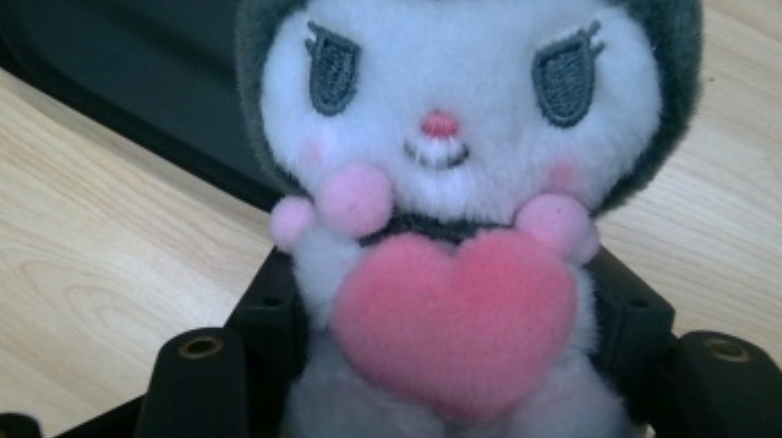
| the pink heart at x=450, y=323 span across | 3.2 cm |
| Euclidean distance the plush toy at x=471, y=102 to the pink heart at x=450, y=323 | 3.1 cm |
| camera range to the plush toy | 7.0 cm |
